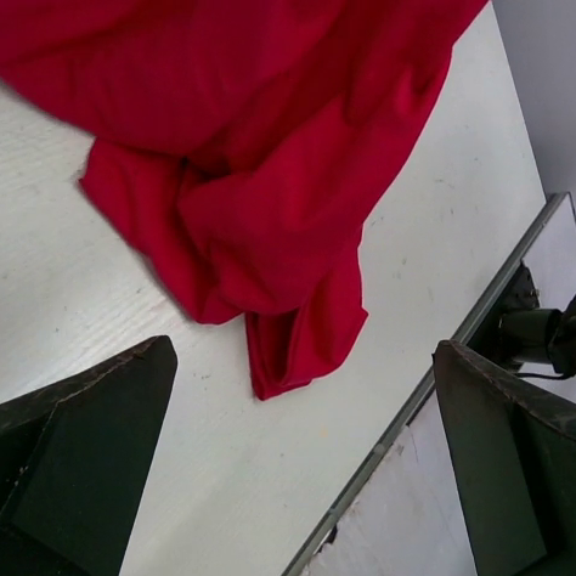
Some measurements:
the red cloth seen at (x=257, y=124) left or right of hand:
left
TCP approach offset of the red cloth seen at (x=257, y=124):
5.5 inches
